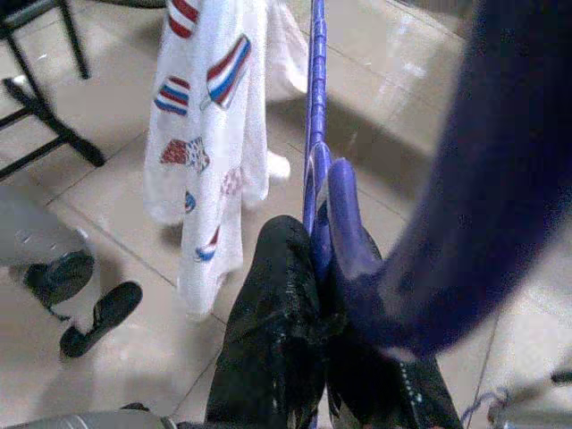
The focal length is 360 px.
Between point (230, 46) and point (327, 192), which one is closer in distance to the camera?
point (327, 192)

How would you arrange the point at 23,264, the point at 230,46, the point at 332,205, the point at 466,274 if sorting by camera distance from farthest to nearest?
the point at 23,264 > the point at 230,46 > the point at 332,205 > the point at 466,274

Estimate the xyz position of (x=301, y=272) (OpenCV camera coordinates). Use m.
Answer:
(0.003, 0.011, 0.068)

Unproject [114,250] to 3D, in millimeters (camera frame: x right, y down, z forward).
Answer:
(-386, 83, 811)

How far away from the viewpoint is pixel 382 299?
6.2 cm

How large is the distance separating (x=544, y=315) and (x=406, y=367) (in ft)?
3.701

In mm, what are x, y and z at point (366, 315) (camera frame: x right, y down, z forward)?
(15, 18, 63)

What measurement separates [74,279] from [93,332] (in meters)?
0.252

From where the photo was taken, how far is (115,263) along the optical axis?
79.8 centimetres

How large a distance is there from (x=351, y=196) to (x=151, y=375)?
0.753 meters

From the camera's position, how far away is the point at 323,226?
8.4 cm

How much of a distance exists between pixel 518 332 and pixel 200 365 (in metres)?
0.787

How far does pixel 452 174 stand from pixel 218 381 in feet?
0.163

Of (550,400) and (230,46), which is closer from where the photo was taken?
(230,46)

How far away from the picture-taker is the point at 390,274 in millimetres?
61

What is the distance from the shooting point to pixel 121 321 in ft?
2.389

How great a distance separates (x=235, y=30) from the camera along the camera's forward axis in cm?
28.8

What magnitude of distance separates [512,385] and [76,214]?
3.620 feet

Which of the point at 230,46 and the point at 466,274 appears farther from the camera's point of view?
the point at 230,46

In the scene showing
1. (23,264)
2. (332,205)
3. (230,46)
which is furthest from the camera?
(23,264)

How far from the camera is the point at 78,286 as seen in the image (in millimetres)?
491

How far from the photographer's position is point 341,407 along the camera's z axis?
6.7cm

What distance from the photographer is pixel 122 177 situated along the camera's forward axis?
35.85 inches
